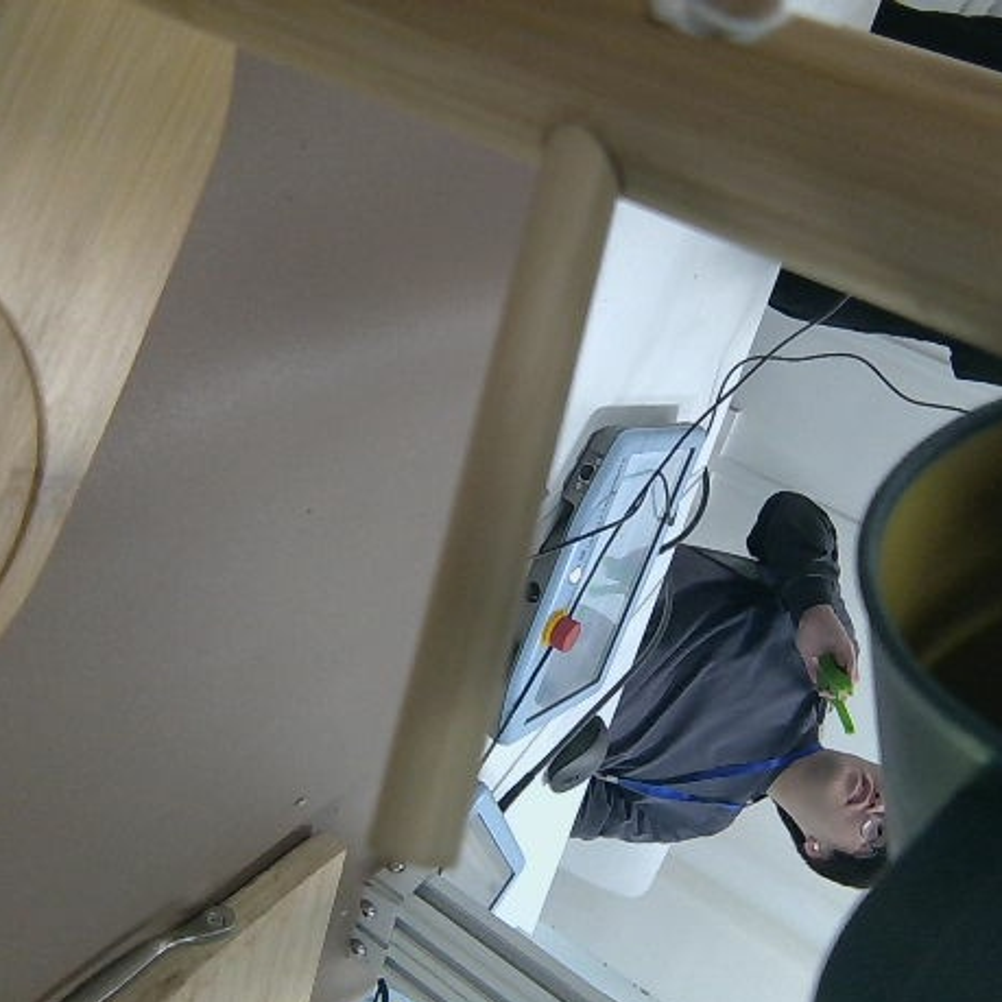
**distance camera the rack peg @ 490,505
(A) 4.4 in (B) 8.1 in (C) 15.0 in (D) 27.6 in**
(A) 4.4 in

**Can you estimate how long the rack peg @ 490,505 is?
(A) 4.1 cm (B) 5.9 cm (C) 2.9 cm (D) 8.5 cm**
(D) 8.5 cm

